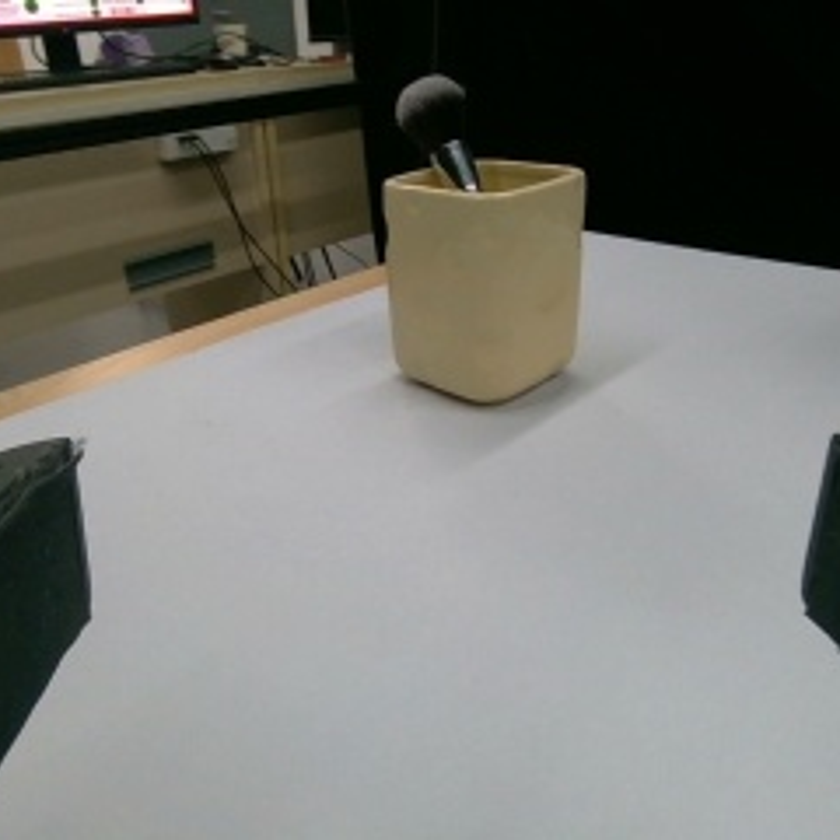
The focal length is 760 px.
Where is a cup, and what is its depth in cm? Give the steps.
Pixel: (484, 274)
Edge pixels: (386, 281), (579, 281)
Span in pixels = 579 - 386 = 193 px
Real span ≈ 10.0 cm
Depth = focal length * real span / span in pixels = 760 * 10.0 / 193 = 39.4 cm
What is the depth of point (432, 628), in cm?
25.6
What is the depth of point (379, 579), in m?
0.282
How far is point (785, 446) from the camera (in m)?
0.343
